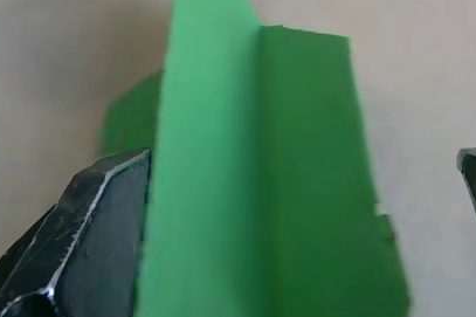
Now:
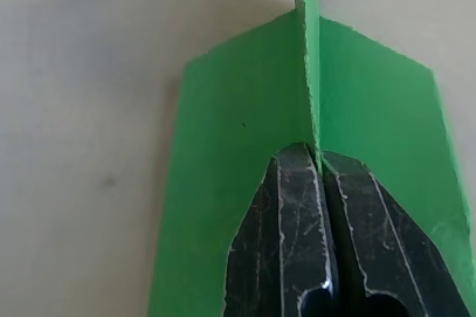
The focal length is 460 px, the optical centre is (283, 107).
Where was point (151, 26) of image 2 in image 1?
[89, 50]
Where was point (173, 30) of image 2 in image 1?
[110, 54]
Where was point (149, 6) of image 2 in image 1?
[87, 30]
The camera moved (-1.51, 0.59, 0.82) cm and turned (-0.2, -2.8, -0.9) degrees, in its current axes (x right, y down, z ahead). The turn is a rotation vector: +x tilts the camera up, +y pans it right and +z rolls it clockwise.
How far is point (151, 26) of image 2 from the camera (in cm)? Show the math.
Match in image 1: (89, 50)
Lens distortion: small
With the camera's turn undone = (89, 50) rotated by (0.2, 2.8, 0.9) degrees = (116, 47)
Shift in x = 116 - 151 = -35 px
Pixels from centre = 116 - 283 = -167 px
Depth = (focal length * move right - pixels from centre * move ahead) / shift = (460 * (-1.51) - (-167) * 0.82) / (-35) = (-694.6 - (-136.94)) / (-35) = -557.66 / (-35) = 15.9 cm
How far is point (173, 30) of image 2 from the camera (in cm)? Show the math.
Match in image 1: (110, 54)
Lens distortion: small
With the camera's turn undone = (110, 54) rotated by (0.2, 2.8, 0.9) degrees = (136, 51)
Shift in x = 136 - 173 = -37 px
Pixels from centre = 136 - 283 = -147 px
Depth = (focal length * move right - pixels from centre * move ahead) / shift = (460 * (-1.51) - (-147) * 0.82) / (-37) = (-694.6 - (-120.54)) / (-37) = -574.06 / (-37) = 15.5 cm
